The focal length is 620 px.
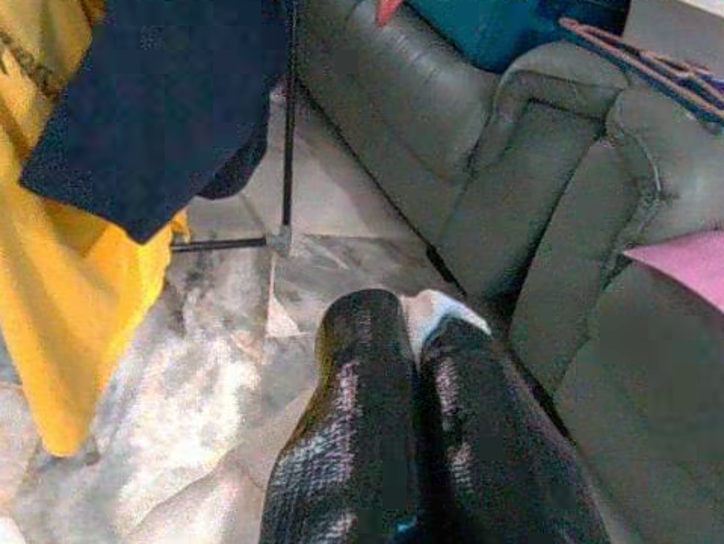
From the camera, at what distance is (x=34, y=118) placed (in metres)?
0.45

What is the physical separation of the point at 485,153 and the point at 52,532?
3.080 feet

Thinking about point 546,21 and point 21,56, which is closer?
point 21,56

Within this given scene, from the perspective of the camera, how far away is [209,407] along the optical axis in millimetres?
946

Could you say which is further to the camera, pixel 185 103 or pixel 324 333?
pixel 185 103

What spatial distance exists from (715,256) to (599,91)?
311 mm

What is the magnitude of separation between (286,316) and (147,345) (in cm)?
26.1

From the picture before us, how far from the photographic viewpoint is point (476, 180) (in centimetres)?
122.4

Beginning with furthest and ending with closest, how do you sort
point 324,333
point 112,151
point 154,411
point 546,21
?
point 546,21 > point 154,411 > point 112,151 > point 324,333

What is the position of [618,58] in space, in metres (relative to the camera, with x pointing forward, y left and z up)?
(0.967, -0.406, 0.339)

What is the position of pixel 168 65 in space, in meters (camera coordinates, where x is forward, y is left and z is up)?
(0.459, 0.146, 0.155)

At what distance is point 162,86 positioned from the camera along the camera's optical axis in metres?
0.46

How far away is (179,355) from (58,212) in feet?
1.68

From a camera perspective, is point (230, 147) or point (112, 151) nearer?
point (112, 151)

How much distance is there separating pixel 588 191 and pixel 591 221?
0.05 meters

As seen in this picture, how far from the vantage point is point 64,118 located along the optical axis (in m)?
0.41

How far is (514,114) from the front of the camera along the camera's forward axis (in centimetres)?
110.1

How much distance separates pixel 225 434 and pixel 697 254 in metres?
0.72

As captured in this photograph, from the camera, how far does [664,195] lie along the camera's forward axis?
0.85 meters

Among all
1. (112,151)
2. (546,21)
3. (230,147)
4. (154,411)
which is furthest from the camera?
(546,21)

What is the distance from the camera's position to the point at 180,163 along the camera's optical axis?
51.2 cm

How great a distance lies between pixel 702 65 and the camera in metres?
1.03

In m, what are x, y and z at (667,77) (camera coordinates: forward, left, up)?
(0.932, -0.466, 0.297)
